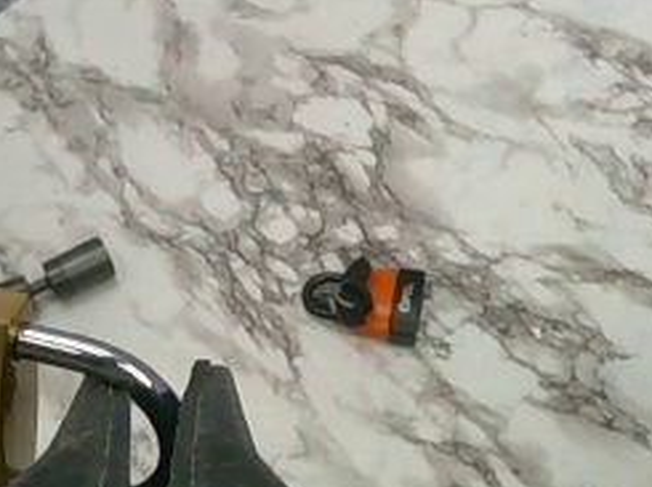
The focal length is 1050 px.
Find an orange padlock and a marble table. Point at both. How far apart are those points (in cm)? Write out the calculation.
Orange padlock: at (379, 304), depth ≈ 61.6 cm
Marble table: at (546, 200), depth ≈ 67.6 cm
Gap in the image plane ≈ 13.5 cm
Depth gap = 67.6 − 61.6 = 6.0 cm
Distance = √(gap in the image plane² + depth gap²) = √(13.5² + 6.0²) = 14.8 cm
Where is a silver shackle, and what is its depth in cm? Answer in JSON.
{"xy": [99, 365], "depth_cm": 13.9}
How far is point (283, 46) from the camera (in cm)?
76.3
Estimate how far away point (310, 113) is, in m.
0.728
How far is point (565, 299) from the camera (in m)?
0.638
